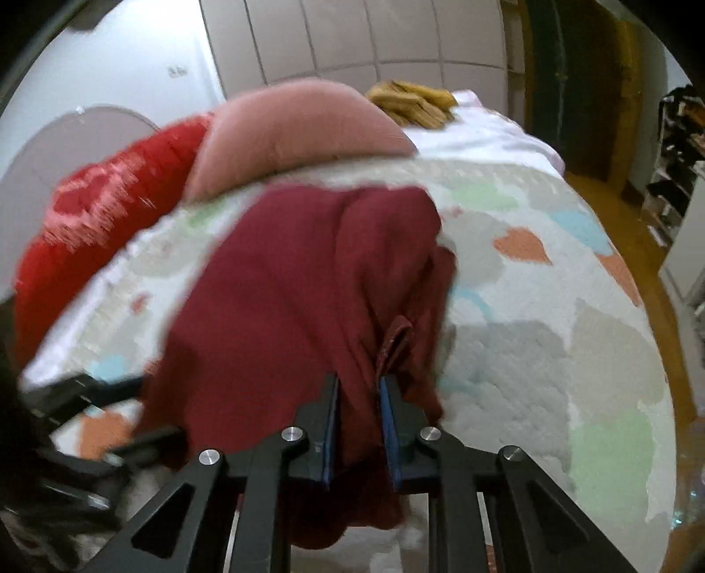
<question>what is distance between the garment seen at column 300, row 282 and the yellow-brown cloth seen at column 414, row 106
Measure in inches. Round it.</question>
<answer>~26 inches</answer>
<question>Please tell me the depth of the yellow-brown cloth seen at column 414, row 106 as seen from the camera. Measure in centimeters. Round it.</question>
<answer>About 54 centimeters from the camera.</answer>
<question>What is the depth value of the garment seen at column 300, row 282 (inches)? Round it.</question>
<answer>It's 5 inches away.</answer>
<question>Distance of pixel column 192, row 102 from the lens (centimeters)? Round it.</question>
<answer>About 136 centimeters.</answer>
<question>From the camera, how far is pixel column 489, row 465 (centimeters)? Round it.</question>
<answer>It's about 6 centimeters away.</answer>
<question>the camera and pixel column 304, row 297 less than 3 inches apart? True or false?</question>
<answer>false</answer>
